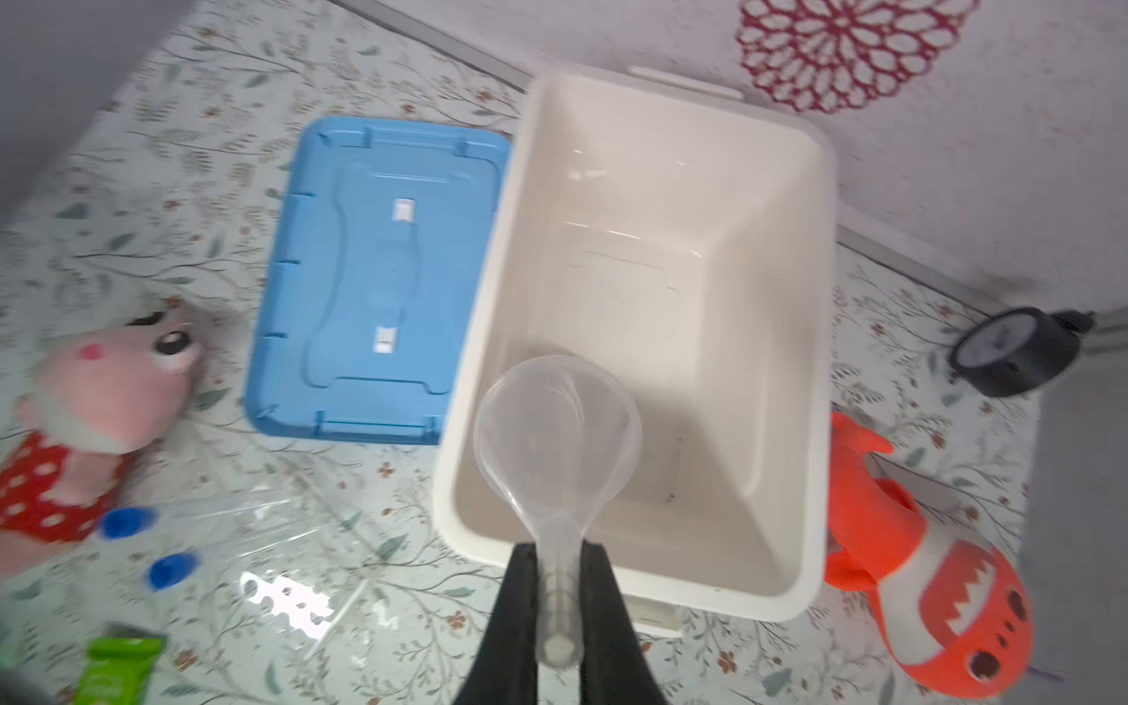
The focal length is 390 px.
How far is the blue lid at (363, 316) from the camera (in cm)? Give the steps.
Physical size: about 33.7 cm
Opposite edges: (335, 439), (409, 122)
Size in pixels = sqrt((409 - 335)^2 + (439 - 122)^2) = 326 px
Depth = focal length * physical size / size in pixels = 390 * 33.7 / 326 = 40.3 cm
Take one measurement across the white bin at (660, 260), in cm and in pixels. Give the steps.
Physical size: about 23.6 cm
Opposite edges: (476, 300), (828, 381)
Size in pixels = sqrt((828 - 476)^2 + (381 - 300)^2) = 361 px
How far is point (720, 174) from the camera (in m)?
0.35
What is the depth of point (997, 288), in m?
0.48
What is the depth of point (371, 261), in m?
0.43
